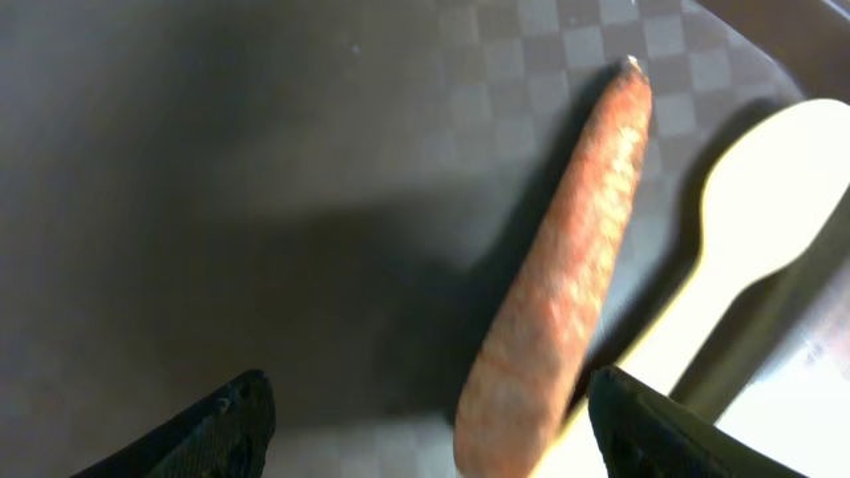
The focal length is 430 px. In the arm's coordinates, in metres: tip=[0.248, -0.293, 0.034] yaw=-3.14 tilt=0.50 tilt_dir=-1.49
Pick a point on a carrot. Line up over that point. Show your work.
Carrot: at (521, 383)
Where the gripper would land: (431, 350)
Error right in the picture ≈ 0.025 m
Error up in the picture ≈ -0.003 m
Picture right, in the arm's axes = (cos(yaw), sin(yaw)) = (cos(-3.14), sin(-3.14)) = (-1.000, -0.002)
Picture up, in the arm's axes = (-sin(yaw), cos(yaw)) = (0.002, -1.000)
Move = error right · picture right + error up · picture up = 0.025 · (-1.000, -0.002) + (-0.003) · (0.002, -1.000) = (-0.025, 0.003) m
New position = tip + move = (0.248, -0.293) + (-0.025, 0.003) = (0.223, -0.290) m
Distance to move = √((-0.025)² + 0.003²) = 0.025 m
Already lined up (within 0.02 m)? 0.025 ≥ 0.02, so no
